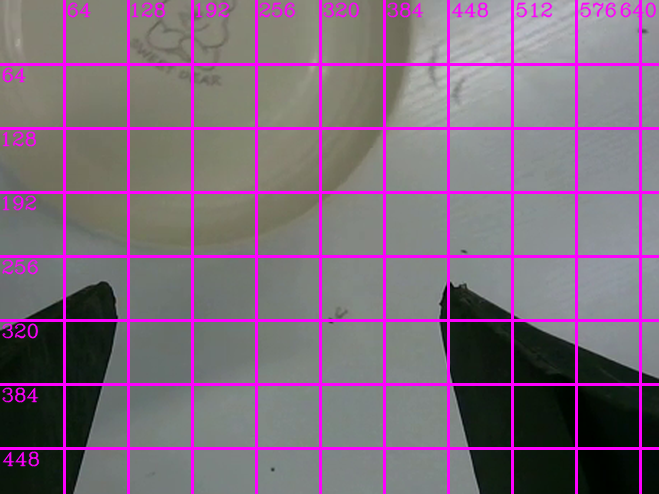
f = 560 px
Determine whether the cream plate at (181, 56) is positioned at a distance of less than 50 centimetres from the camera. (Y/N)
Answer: Y.
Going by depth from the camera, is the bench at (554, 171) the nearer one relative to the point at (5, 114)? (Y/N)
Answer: N.
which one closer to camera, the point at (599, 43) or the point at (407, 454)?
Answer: The point at (599, 43).
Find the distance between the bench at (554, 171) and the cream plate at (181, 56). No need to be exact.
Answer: ~19 centimetres.
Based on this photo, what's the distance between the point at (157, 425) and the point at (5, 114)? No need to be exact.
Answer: ~17 centimetres.
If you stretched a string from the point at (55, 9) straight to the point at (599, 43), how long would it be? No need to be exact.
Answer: ~25 centimetres.
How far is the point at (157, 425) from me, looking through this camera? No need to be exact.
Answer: ~30 centimetres.
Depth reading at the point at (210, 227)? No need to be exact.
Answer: ~27 centimetres.
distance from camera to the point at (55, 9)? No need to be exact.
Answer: ~24 centimetres.
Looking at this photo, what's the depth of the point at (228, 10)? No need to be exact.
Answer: ~25 centimetres.
